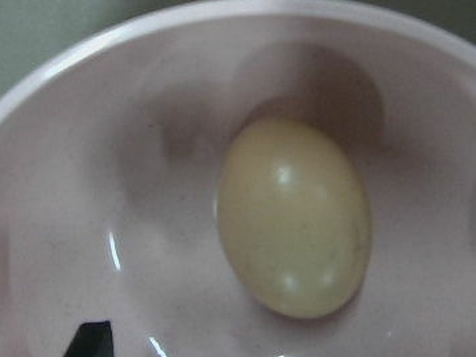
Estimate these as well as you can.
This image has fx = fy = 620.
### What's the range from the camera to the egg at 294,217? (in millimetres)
160

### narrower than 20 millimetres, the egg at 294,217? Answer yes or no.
No.

